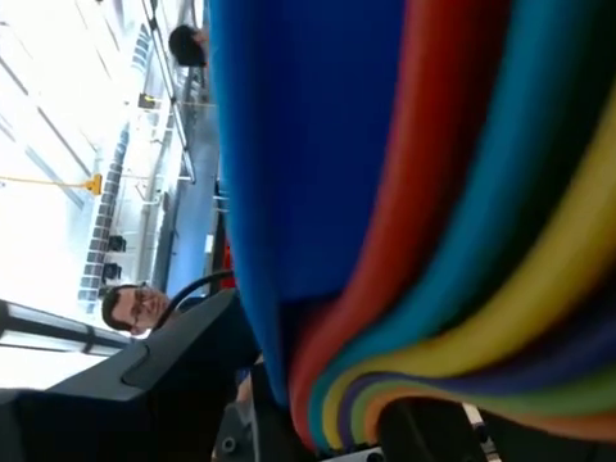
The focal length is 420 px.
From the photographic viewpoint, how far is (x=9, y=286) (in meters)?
3.298

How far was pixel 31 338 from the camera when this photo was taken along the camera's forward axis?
2252 millimetres

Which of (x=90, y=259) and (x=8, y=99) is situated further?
(x=90, y=259)

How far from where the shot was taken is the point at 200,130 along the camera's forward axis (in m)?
5.272

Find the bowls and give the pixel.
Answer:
[470,193]

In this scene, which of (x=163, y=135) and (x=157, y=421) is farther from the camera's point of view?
(x=163, y=135)

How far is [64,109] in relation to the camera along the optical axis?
3.786 metres

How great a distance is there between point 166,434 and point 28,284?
4.261m

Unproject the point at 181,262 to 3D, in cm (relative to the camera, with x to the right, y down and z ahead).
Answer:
(-152.2, 37.9, 497.5)

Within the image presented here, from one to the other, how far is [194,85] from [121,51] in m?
0.914

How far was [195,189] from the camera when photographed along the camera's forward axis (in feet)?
16.909

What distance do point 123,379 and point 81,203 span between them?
4.896 m

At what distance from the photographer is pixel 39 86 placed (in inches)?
131.25

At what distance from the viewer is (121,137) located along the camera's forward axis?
4531 millimetres

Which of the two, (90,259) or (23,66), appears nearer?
(23,66)

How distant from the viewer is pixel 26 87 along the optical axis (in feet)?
10.484

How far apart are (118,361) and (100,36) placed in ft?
16.558

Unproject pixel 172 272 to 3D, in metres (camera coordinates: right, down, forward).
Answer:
(-1.620, 0.499, 4.940)
